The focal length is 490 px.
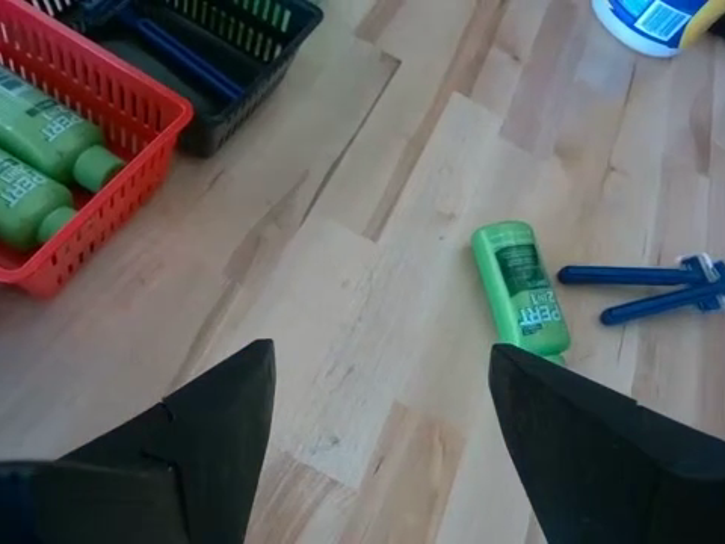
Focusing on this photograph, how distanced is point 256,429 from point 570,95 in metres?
0.444

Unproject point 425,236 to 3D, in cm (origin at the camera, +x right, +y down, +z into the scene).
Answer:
(4.2, -2.4, 33.5)

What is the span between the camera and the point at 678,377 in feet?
1.099

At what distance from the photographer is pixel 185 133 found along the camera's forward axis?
0.890 feet

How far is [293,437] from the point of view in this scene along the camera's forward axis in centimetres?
24.5

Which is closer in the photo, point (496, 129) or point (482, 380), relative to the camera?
point (482, 380)

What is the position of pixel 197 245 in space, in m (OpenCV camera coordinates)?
(-0.093, -0.015, 0.271)

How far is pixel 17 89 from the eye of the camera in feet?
0.779

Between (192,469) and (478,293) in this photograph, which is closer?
(192,469)

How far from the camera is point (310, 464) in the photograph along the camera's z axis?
0.242 meters

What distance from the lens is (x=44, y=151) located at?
0.232 metres

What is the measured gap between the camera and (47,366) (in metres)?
0.217

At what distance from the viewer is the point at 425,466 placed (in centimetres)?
26.4

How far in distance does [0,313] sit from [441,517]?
240mm

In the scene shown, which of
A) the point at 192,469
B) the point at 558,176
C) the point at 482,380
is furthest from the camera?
the point at 558,176

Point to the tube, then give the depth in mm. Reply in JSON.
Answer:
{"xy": [521, 290], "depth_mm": 281}

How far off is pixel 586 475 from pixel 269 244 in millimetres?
237

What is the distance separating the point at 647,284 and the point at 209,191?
294 millimetres

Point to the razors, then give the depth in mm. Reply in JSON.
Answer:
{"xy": [669, 301], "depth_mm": 332}
